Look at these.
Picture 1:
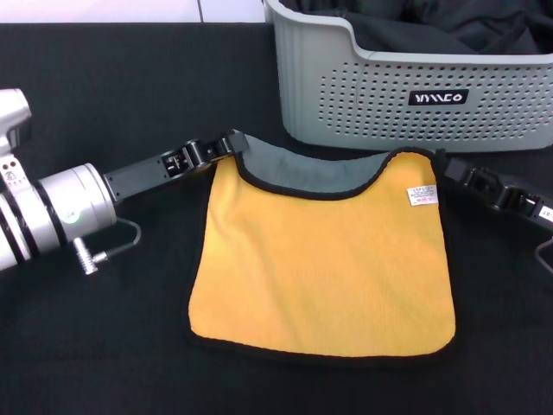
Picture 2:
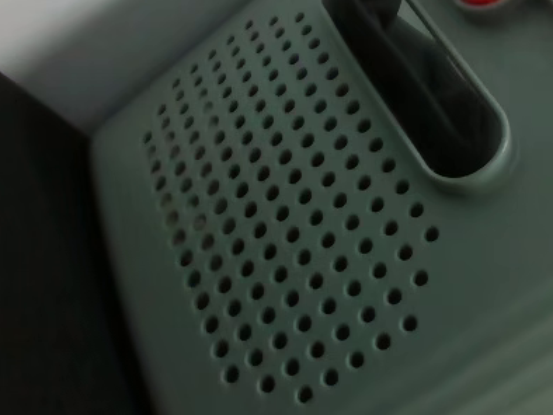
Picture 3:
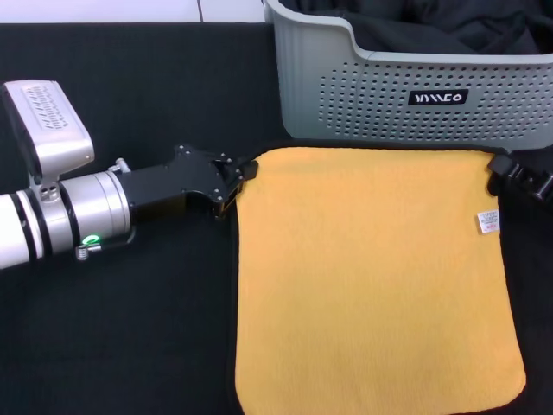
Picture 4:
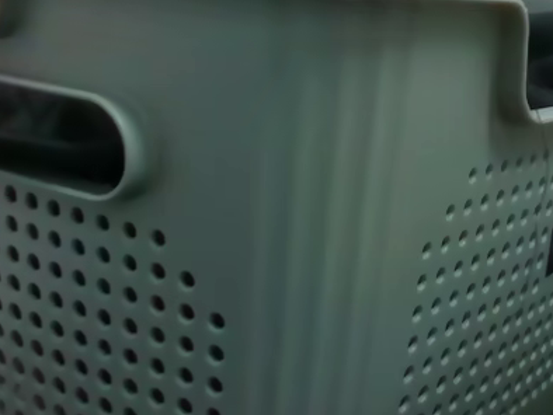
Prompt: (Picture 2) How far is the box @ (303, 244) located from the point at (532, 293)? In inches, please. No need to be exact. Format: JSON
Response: {"result_in": 3}

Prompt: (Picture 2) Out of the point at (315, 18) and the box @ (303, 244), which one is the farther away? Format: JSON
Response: {"result": "point at (315, 18)"}

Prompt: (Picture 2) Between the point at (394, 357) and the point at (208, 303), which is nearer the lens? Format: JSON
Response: {"result": "point at (394, 357)"}

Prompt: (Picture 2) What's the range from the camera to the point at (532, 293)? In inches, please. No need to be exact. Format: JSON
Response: {"result_in": 10}

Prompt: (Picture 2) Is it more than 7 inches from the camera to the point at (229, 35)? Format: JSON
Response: {"result": true}

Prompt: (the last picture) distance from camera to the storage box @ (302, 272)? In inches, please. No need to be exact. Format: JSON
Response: {"result_in": 9}

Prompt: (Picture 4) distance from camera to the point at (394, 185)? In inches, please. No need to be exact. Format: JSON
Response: {"result_in": 9}

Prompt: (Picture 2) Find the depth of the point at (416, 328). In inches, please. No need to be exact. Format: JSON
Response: {"result_in": 10}

